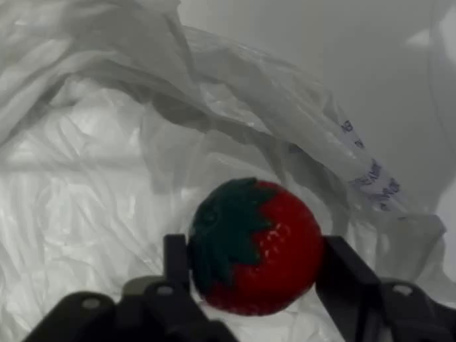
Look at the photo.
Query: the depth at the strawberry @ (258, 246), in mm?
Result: Roughly 149 millimetres.
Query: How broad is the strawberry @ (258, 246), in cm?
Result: Roughly 4 centimetres.
